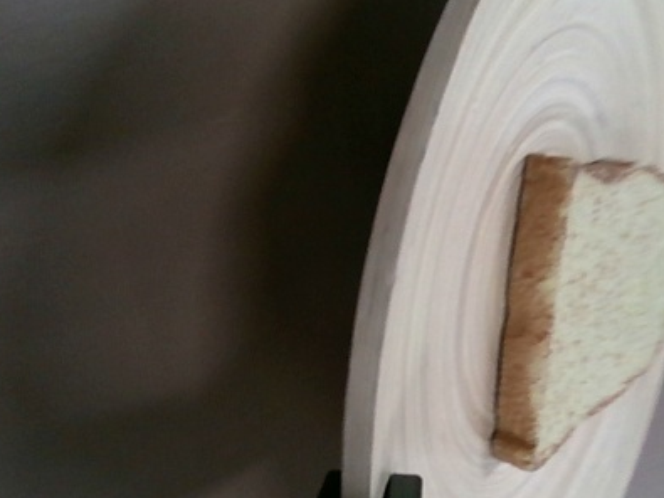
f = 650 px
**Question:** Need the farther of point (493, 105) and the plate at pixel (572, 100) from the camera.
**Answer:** It would be the plate at pixel (572, 100).

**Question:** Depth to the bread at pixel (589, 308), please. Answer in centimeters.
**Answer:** Its depth is about 22.7cm.

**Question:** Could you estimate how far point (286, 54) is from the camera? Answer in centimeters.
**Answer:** About 17.5cm.

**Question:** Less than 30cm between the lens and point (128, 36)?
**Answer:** yes

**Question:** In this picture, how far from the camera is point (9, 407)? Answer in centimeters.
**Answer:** It's about 14.1cm away.

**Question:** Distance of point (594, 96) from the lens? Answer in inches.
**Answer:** Roughly 8.9in.

